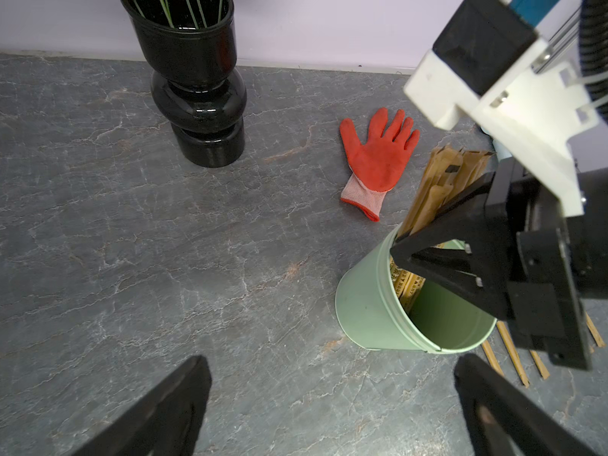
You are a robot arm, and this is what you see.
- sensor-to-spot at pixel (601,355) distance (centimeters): 36
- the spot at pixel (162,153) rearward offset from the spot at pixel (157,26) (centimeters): 16
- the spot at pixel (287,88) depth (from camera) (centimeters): 47
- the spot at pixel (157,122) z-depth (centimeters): 40
